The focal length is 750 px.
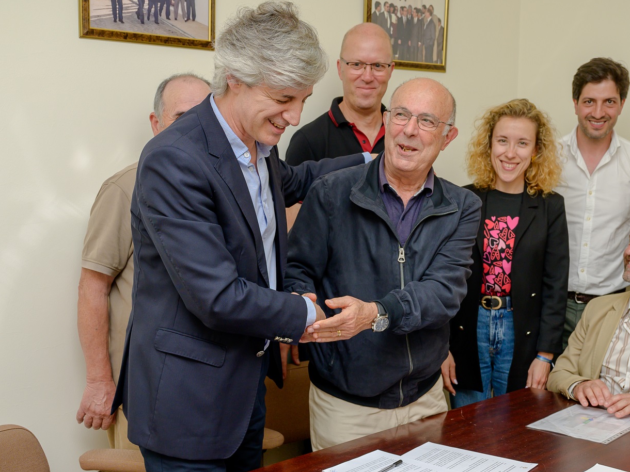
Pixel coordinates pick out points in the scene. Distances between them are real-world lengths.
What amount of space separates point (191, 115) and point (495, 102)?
118 inches

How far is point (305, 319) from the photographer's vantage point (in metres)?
1.94

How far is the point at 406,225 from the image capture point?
7.81 feet

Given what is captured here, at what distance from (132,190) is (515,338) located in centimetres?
163

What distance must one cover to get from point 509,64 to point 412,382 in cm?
291

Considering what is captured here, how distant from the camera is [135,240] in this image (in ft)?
6.48

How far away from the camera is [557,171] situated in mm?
3137

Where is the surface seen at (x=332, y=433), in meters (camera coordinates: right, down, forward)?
(0.06, 0.63, 2.36)

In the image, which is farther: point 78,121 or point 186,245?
point 78,121

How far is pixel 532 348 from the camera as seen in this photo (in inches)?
120

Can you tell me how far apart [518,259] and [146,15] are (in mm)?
1808

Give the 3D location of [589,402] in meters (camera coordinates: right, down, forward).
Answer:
(0.94, 0.57, 2.51)

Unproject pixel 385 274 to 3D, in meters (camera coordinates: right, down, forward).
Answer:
(0.22, 0.12, 2.30)

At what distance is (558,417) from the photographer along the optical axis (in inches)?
93.8

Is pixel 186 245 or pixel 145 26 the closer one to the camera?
pixel 186 245

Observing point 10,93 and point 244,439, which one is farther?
point 10,93

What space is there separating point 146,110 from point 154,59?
214 millimetres

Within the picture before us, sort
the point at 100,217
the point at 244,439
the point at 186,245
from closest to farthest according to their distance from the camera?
the point at 186,245
the point at 244,439
the point at 100,217

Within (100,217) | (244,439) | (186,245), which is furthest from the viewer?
(100,217)

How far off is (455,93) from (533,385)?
6.42 feet

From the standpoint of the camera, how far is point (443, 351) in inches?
94.8

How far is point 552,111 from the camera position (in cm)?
453

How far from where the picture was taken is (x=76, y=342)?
9.87 ft
